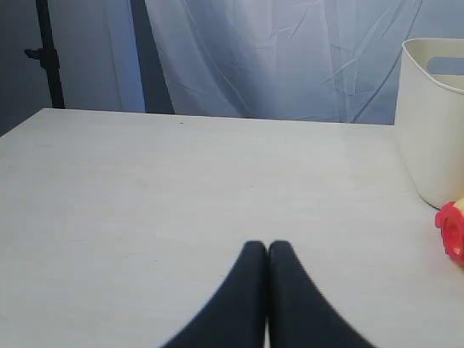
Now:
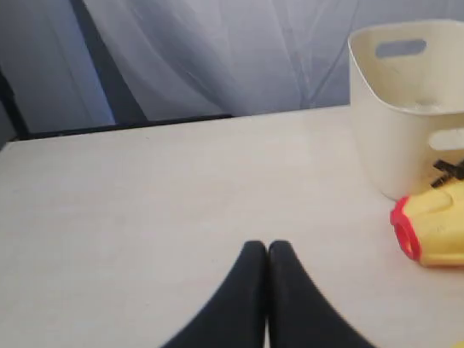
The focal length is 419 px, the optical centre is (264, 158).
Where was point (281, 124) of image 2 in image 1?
[319, 129]
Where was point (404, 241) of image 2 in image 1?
[452, 244]
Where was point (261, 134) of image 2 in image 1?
[296, 134]
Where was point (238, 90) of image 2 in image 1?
[275, 104]
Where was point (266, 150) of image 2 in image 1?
[300, 148]
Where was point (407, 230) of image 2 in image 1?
[459, 223]
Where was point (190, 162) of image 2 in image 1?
[219, 147]
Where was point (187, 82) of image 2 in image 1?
[225, 90]
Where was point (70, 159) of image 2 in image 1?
[98, 129]
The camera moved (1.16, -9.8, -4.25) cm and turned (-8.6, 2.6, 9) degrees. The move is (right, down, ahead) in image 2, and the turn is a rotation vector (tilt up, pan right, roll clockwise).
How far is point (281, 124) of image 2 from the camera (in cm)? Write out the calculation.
In image 1: (319, 129)
Lens distortion: small
Without the rotation = (319, 129) rotated by (8.6, -2.6, -9) degrees = (291, 58)
Parallax in y = 58 − 124 = -66 px
Pixels from centre = 58 − 158 = -100 px
Depth = (focal length × move down − pixels from centre × move ahead) / parallax = (419 × (-9.8) − (-100) × (-4.25)) / (-66) = (-4106.2 − 425) / (-66) = -4531.2 / (-66) = 68.7 cm
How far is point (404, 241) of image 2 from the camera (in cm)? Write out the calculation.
In image 1: (452, 244)
Lens distortion: small
Without the rotation = (452, 244) rotated by (8.6, -2.6, -9) degrees = (433, 151)
Parallax in y = 151 − 241 = -90 px
Pixels from centre = 151 − 158 = -7 px
Depth = (focal length × move down − pixels from centre × move ahead) / parallax = (419 × (-9.8) − (-7) × (-4.25)) / (-90) = (-4106.2 − 29.75) / (-90) = -4135.95 / (-90) = 46.0 cm
